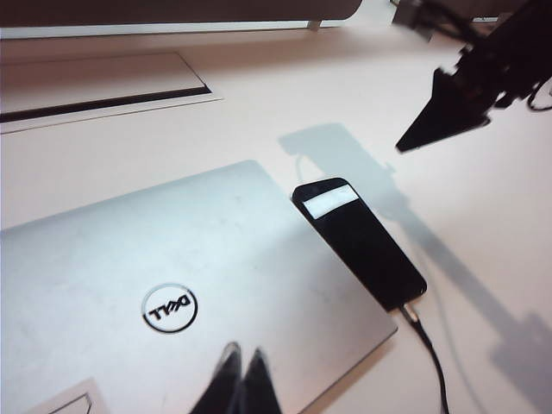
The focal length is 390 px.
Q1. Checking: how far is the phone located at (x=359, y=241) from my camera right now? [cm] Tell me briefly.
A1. 41.0 cm or so.

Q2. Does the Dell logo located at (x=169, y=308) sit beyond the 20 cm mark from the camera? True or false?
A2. True.

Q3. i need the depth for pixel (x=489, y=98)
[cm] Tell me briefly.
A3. Its depth is about 32.5 cm.

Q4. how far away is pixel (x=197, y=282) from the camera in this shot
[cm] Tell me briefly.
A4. 31.2 cm from the camera.

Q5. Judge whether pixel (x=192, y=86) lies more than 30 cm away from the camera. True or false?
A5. True.

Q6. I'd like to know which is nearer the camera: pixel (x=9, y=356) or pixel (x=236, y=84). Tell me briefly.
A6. That would be pixel (x=9, y=356).

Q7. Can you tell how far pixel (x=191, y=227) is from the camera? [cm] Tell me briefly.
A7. 34.5 cm, roughly.

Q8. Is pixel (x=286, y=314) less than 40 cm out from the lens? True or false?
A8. True.

